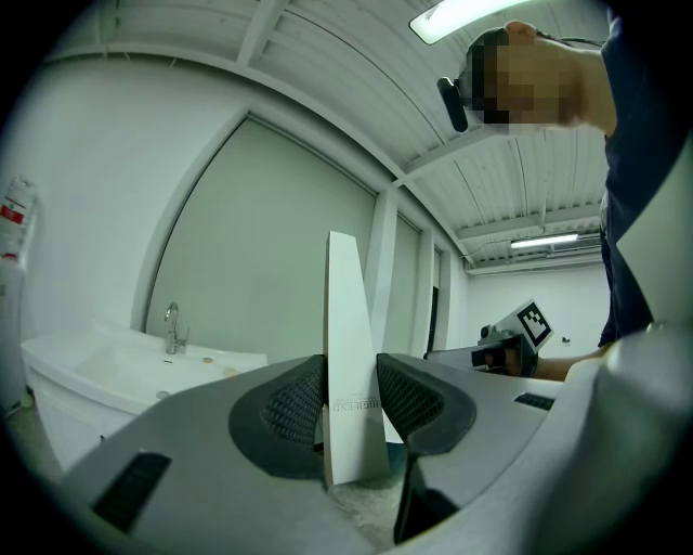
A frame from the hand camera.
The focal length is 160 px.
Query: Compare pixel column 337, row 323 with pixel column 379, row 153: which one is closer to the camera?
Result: pixel column 337, row 323
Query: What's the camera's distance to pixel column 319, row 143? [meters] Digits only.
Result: 1.24
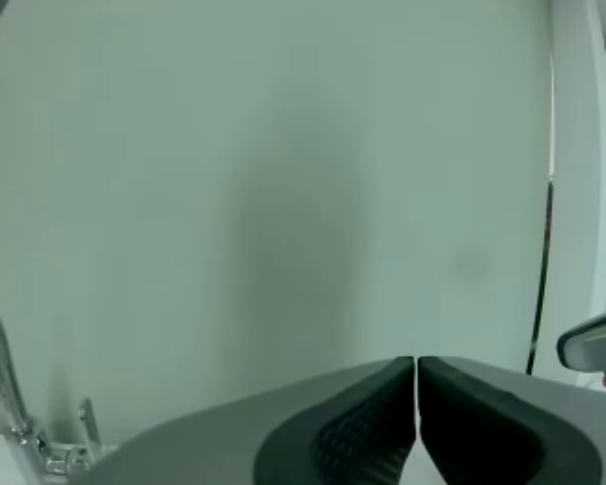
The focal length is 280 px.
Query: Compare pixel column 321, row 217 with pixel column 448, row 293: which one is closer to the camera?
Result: pixel column 321, row 217
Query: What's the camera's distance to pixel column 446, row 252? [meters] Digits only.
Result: 0.61
